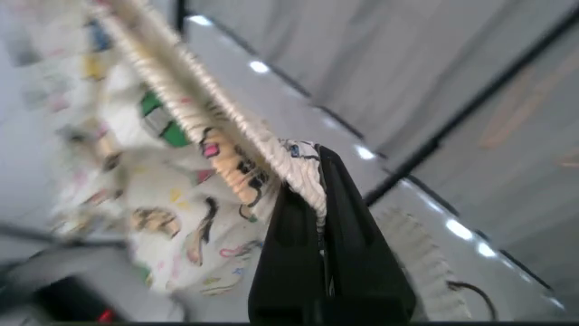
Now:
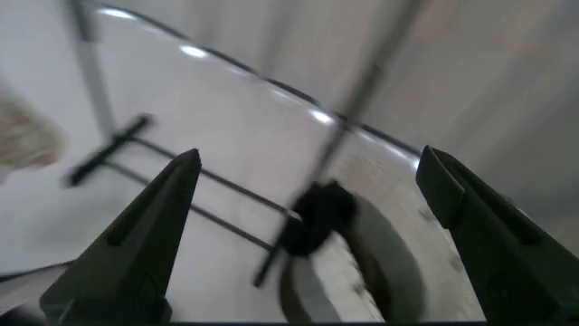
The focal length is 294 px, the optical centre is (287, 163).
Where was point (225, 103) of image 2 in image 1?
[278, 121]
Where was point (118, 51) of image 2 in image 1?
[194, 53]
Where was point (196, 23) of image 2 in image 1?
[268, 42]
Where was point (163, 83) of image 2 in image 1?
[227, 91]
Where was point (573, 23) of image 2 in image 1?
out of view
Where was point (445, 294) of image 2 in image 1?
out of view
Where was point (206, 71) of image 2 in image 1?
[267, 87]
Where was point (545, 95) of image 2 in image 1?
out of view
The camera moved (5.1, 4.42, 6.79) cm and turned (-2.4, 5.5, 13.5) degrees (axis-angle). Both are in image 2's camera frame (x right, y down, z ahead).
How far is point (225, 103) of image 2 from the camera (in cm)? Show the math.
Match in image 1: (278, 121)
Lens distortion: small
Without the rotation = (278, 121) rotated by (2.4, -5.5, -13.5) degrees = (238, 115)
Shift in x = 238 − 225 = 13 px
Pixels from centre = 238 − 287 = -49 px
Depth = (focal length × move right − pixels from centre × move ahead) ÷ shift = (294 × 5.1 − (-49) × 6.79) ÷ 13 = (1499.4 − (-332.71)) ÷ 13 = 1832.11 ÷ 13 = 140.9 cm
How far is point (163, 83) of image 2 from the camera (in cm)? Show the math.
Match in image 1: (227, 91)
Lens distortion: small
Without the rotation = (227, 91) rotated by (2.4, -5.5, -13.5) degrees = (179, 96)
Shift in x = 179 − 163 = 16 px
Pixels from centre = 179 − 287 = -108 px
Depth = (focal length × move right − pixels from centre × move ahead) ÷ shift = (294 × 5.1 − (-108) × 6.79) ÷ 16 = (1499.4 − (-733.32)) ÷ 16 = 2232.72 ÷ 16 = 139.5 cm
